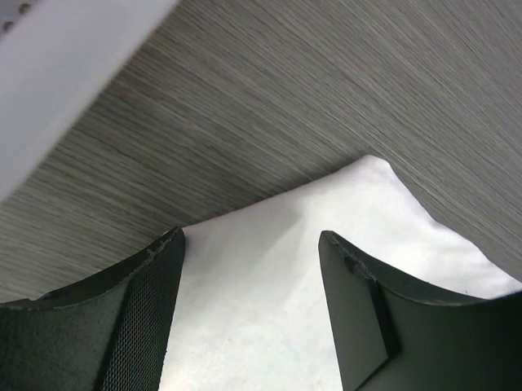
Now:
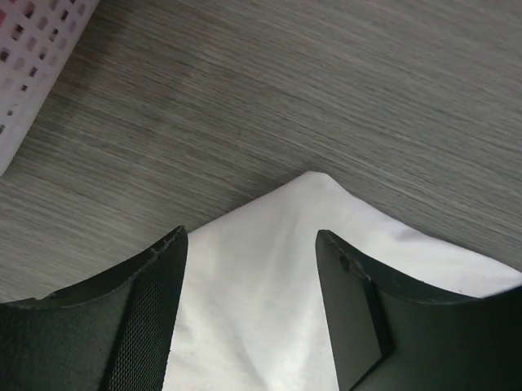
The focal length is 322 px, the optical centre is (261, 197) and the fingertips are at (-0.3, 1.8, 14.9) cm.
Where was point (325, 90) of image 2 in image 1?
[381, 85]
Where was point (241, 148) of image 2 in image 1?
[307, 127]
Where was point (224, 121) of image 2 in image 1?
[295, 96]
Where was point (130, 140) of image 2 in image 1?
[193, 96]
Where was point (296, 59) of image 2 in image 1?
[362, 48]
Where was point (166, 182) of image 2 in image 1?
[229, 153]
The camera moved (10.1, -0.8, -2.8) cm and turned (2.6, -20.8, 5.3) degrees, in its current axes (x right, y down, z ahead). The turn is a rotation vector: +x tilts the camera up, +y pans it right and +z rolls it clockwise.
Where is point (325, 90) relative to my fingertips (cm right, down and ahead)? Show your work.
Match in image 1: (381, 85)
Lens distortion: small
Without the rotation = (381, 85) rotated by (-2.6, 20.8, -5.3) degrees = (525, 58)
Parallax in x = 525 - 325 = 200 px
Pixels from centre = 525 - 261 = 264 px
Depth = (focal length * move right - pixels from centre * move ahead) / parallax = (322 * 10.1 - 264 * (-2.8)) / 200 = (3252.2 - (-739.2)) / 200 = 3991.4 / 200 = 20.0 cm
Right of the camera = (x - centre x) * depth / focal length = (325 - 261) * 20.0 / 322 = 4.0 cm
Down from the camera = (y - centre y) * depth / focal length = (90 - 197) * 20.0 / 322 = -6.6 cm
From the fingertips = (right, down, depth) - fingertips = (4.0, -6.6, 20.0) - (-0.3, 1.8, 14.9) = (4.3, -8.4, 5.1) cm
Between the fingers? no
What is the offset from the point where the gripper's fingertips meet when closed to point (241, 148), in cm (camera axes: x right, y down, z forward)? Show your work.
Match in image 1: (307, 127)
Lens distortion: small
Without the rotation = (307, 127) rotated by (-2.6, 20.8, -5.3) degrees = (430, 124)
Parallax in x = 430 - 241 = 189 px
Pixels from centre = 430 - 261 = 169 px
Depth = (focal length * move right - pixels from centre * move ahead) / parallax = (322 * 10.1 - 169 * (-2.8)) / 189 = (3252.2 - (-473.2)) / 189 = 3725.4 / 189 = 19.7 cm
Right of the camera = (x - centre x) * depth / focal length = (241 - 261) * 19.7 / 322 = -1.2 cm
Down from the camera = (y - centre y) * depth / focal length = (148 - 197) * 19.7 / 322 = -3.0 cm
From the fingertips = (right, down, depth) - fingertips = (-1.2, -3.0, 19.7) - (-0.3, 1.8, 14.9) = (-0.9, -4.8, 4.8) cm
Between the fingers? no
